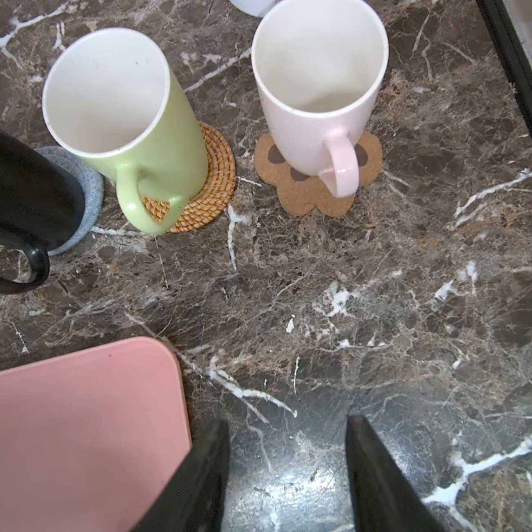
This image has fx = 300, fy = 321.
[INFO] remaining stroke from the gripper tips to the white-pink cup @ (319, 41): 19 cm
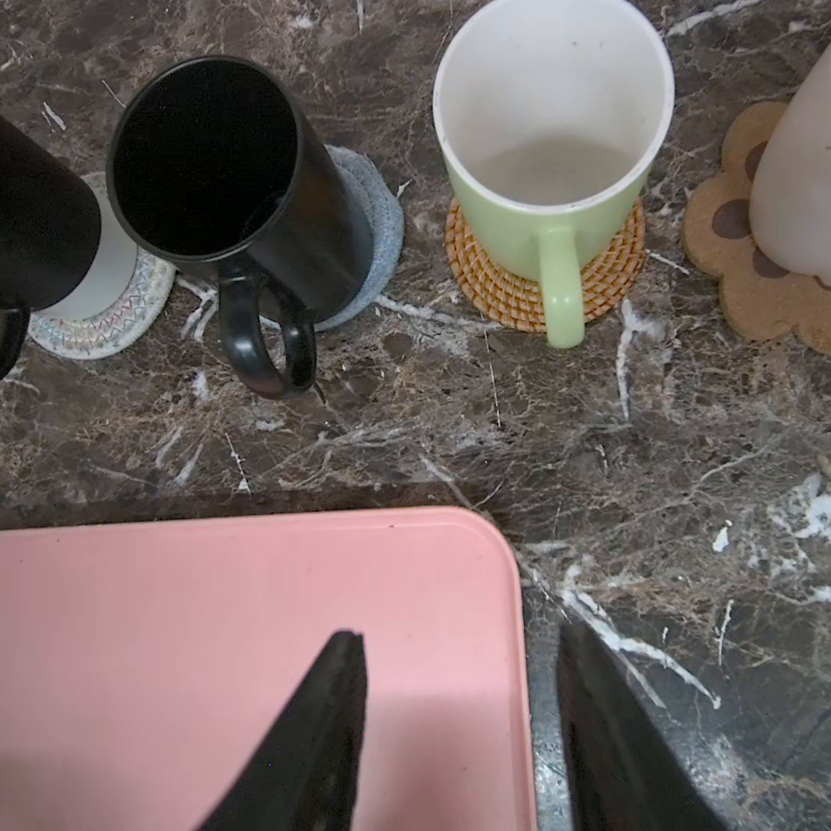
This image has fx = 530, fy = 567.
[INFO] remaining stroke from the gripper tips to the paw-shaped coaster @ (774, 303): 19 cm
